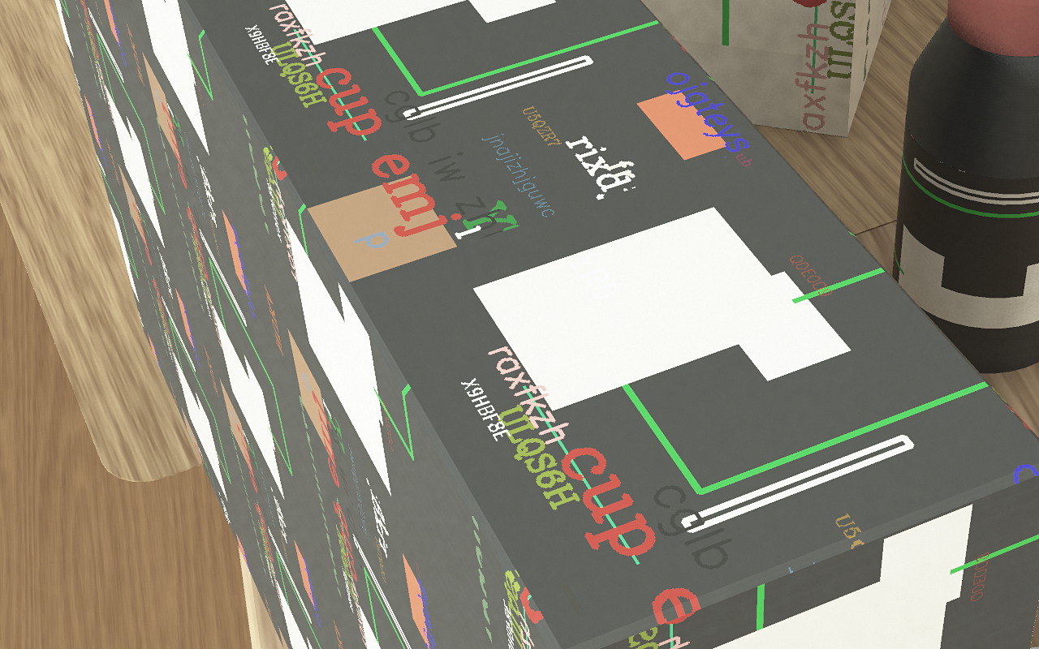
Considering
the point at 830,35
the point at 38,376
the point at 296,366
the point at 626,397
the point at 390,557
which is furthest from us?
the point at 38,376

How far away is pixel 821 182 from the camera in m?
0.526

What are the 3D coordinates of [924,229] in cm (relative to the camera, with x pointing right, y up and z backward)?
(9.4, 2.2, -45.1)

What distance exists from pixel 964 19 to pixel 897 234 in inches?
2.65

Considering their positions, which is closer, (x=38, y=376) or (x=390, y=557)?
(x=390, y=557)

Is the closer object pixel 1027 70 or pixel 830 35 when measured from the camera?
pixel 1027 70

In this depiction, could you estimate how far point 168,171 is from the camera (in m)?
0.334

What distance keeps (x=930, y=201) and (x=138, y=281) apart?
0.187 m

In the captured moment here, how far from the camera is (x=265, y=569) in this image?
1.317ft

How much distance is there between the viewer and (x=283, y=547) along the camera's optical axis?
35.6 centimetres

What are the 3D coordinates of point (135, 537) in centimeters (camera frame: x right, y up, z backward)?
(-32.0, -17.8, -162.1)

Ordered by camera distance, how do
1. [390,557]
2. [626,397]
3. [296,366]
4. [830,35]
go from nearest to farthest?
[626,397] → [390,557] → [296,366] → [830,35]

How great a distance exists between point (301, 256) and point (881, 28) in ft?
1.222

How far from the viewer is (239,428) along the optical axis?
0.361 m

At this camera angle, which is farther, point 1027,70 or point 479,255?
point 1027,70

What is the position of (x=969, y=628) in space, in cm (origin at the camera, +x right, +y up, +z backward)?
(4.7, -3.1, -20.1)

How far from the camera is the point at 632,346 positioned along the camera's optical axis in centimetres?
20.4

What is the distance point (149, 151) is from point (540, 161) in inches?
5.57

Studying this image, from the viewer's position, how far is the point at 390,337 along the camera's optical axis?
207mm

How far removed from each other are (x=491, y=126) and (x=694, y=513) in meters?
0.066

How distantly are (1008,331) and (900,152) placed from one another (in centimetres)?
8.9

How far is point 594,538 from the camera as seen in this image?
0.606 ft

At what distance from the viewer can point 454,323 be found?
208 mm
